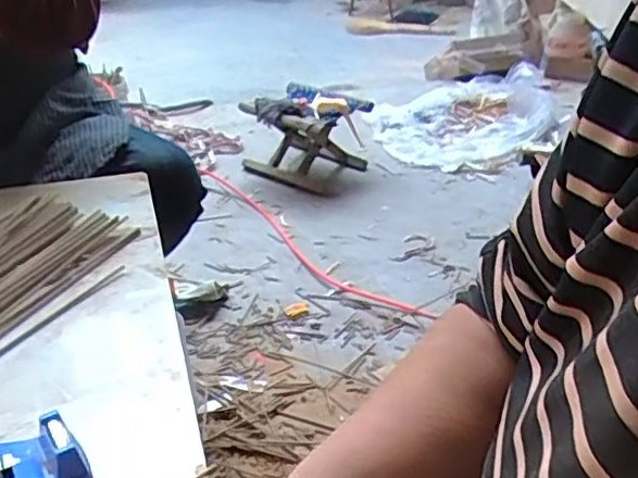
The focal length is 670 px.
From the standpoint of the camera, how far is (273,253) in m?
1.443

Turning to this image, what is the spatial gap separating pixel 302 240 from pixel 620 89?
1.257 meters

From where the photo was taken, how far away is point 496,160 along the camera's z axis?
71.48 inches

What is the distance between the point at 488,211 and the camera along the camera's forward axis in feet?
5.110

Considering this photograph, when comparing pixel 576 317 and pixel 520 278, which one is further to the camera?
pixel 520 278

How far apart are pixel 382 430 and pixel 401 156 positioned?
156.4 centimetres

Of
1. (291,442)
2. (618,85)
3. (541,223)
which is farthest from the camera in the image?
(291,442)

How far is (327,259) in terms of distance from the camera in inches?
55.75

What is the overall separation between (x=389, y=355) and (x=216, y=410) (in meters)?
0.323

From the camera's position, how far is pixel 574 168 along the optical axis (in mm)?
253

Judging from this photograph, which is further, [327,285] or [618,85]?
[327,285]

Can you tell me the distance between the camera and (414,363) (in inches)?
14.02

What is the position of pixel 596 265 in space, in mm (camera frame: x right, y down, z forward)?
(97, 9, 234)

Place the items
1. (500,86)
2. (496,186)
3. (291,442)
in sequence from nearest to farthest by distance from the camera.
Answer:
(291,442) → (496,186) → (500,86)

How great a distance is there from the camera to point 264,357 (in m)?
1.143

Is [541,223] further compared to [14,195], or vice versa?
[14,195]

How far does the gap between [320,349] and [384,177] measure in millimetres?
710

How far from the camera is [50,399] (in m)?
0.482

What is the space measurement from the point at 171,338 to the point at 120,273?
11.1cm

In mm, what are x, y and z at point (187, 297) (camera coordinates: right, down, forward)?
(-243, 108, 1235)

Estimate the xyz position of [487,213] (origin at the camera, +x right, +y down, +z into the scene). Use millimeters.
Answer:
(393, -60, 1557)

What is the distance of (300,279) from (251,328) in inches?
7.26

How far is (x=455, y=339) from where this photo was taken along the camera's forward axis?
14.33 inches
